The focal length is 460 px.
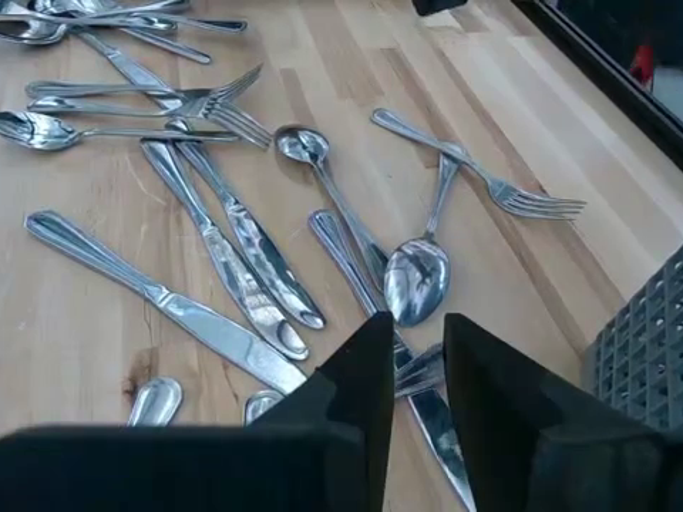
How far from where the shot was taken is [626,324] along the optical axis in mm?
222

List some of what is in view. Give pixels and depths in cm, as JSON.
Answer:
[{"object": "fork", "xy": [480, 169], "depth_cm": 36.3}, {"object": "spoon", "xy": [419, 253], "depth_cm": 30.2}]

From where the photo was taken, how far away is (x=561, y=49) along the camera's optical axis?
498 millimetres

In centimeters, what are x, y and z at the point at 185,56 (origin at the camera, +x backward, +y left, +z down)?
(-44.0, 14.4, -18.6)

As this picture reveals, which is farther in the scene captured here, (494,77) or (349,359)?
(494,77)

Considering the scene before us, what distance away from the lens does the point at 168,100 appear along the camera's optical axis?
0.394 m

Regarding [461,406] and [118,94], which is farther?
[118,94]

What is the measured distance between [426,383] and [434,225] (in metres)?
0.120

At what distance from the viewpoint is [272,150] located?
365mm

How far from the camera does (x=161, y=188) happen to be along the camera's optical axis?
334 millimetres

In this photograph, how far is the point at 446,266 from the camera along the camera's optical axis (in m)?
0.297

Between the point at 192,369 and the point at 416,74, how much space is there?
0.343 m

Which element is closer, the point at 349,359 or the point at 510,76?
the point at 349,359

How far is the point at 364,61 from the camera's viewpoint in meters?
0.453

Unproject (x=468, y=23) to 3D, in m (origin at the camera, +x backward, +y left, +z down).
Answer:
(-0.520, -0.148, -0.270)

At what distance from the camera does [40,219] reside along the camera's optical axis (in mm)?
309

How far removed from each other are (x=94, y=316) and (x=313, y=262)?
0.129 metres

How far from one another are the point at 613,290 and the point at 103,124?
0.399m
